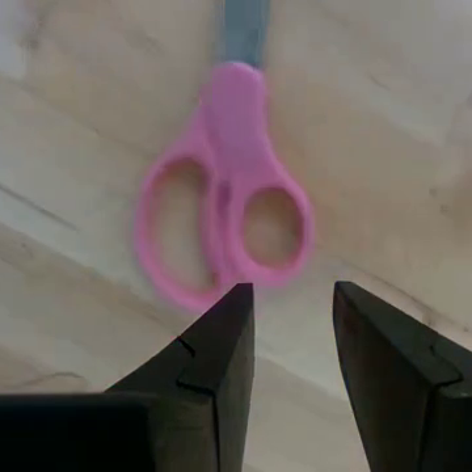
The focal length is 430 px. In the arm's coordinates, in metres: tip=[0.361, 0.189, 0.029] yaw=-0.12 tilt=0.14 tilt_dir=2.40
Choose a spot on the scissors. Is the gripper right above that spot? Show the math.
Scissors: at (222, 143)
Going straight down, the gripper lands at: (305, 264)
Gap right in the picture ≈ -0.027 m
Gap up in the picture ≈ 0.039 m
Picture right, in the arm's axes = (cos(yaw), sin(yaw)) = (cos(-0.12), sin(-0.12)) = (0.993, -0.120)
Picture up, in the arm's axes = (-sin(yaw), cos(yaw)) = (0.120, 0.993)
Move = gap right · picture right + gap up · picture up = -0.027 · (0.993, -0.120) + 0.039 · (0.120, 0.993) = (-0.022, 0.042) m
Target = tip + move = (0.361, 0.189) + (-0.022, 0.042) = (0.339, 0.231) m
Distance to move = √((-0.022)² + 0.042²) = 0.047 m
Lined up (within 0.02 m)? 0.047 ≥ 0.02, so no
